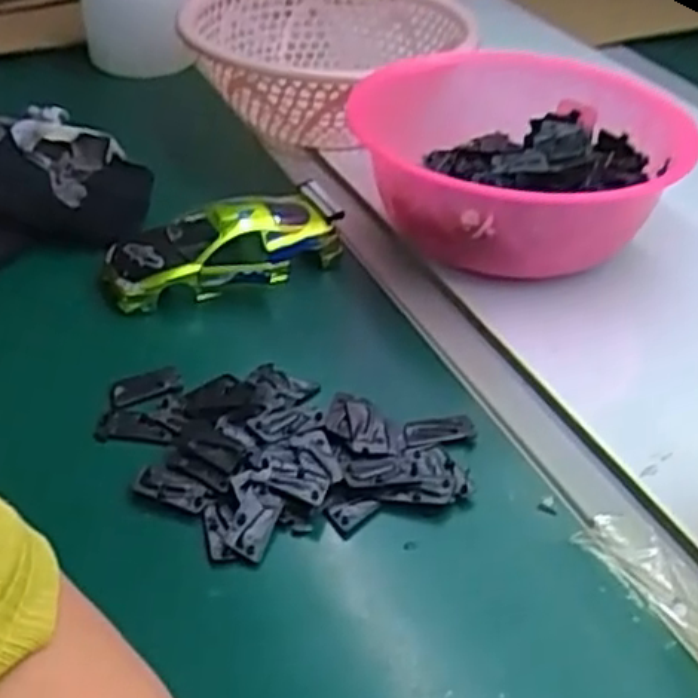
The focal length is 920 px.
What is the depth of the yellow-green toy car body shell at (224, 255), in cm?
52.6
